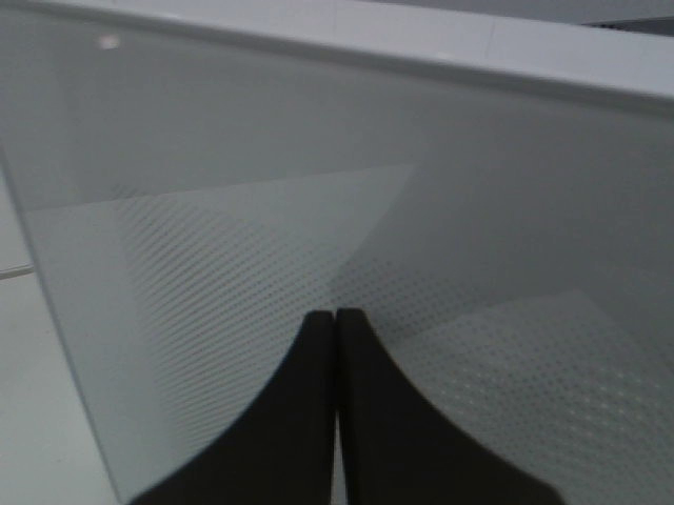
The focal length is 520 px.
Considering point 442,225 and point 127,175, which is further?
point 127,175

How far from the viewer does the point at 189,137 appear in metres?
0.124

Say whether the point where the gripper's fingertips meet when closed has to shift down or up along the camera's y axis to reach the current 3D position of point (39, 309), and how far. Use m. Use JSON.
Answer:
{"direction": "down", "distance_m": 0.031}

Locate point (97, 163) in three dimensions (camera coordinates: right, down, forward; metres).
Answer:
(-0.065, -0.018, 0.144)

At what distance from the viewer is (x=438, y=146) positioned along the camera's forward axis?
98 millimetres

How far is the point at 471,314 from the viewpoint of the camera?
0.360ft

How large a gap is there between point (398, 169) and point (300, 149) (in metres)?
0.022

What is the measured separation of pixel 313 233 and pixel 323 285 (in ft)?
0.046

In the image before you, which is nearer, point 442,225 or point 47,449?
point 442,225

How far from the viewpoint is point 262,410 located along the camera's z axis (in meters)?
0.079

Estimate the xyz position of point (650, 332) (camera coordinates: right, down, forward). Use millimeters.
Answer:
(57, 19, 94)

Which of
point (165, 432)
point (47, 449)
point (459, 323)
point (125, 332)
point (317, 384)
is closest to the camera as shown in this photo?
point (317, 384)

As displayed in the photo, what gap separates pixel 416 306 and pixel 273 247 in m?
0.038

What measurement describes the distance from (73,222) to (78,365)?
0.074 m

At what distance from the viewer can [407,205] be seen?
0.106 m

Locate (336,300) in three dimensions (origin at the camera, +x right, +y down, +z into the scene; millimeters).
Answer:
(0, 17, 125)

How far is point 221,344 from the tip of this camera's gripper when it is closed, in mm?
47

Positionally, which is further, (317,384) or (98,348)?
(98,348)

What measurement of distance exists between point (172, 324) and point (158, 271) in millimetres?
19

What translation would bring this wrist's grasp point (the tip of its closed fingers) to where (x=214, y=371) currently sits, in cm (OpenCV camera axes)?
(-3.7, 1.3, 4.2)

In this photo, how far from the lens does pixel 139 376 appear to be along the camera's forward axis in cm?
18.7

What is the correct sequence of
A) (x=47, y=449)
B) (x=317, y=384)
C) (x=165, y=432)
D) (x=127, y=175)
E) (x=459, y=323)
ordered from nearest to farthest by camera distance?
(x=317, y=384), (x=459, y=323), (x=127, y=175), (x=165, y=432), (x=47, y=449)

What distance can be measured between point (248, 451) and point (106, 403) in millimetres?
168

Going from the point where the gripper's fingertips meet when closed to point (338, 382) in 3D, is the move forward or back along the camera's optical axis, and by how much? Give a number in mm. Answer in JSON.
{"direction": "back", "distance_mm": 19}

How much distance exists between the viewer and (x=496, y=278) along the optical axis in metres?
0.103

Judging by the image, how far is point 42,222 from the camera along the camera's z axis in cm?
16.9

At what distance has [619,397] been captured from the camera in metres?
0.102
